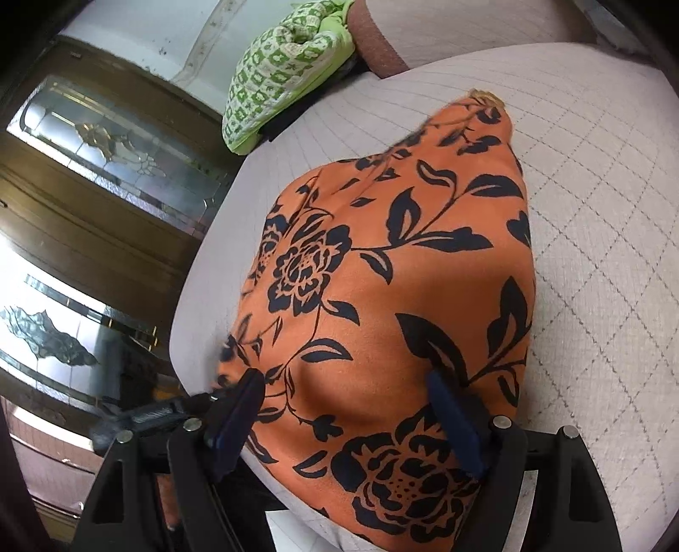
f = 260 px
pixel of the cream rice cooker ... Not visible
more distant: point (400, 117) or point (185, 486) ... Point (400, 117)
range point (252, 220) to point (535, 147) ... 47.3 cm
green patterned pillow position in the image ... (289, 72)
